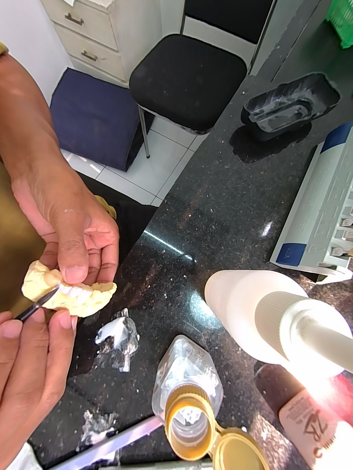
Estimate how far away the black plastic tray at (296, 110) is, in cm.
19.8
